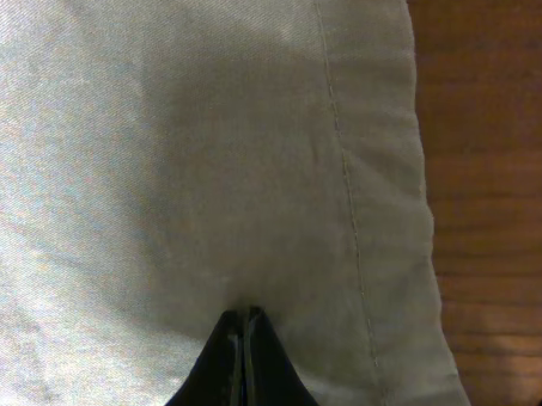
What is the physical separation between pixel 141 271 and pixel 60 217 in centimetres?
2.5

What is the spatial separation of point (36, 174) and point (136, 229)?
0.028 metres

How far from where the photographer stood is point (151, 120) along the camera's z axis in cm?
8.9

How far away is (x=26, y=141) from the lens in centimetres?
9.0

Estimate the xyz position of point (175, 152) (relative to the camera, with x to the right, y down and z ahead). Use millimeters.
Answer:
(-23, -12, 91)

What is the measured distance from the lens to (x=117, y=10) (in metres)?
0.083

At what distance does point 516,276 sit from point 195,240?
7.9cm

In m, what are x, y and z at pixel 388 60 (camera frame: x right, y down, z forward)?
(0.026, -0.032, 0.087)

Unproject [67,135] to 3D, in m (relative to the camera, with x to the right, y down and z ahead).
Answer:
(-0.049, -0.016, 0.090)

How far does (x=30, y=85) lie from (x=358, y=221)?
84mm

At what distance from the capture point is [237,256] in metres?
0.095

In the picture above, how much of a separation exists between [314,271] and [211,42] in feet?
0.191

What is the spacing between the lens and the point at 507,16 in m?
0.087

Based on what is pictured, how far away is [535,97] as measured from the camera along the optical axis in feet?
0.299

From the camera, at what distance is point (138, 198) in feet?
0.308

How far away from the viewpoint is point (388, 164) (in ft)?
0.301

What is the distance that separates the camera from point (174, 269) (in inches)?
3.81

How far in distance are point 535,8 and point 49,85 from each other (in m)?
0.110
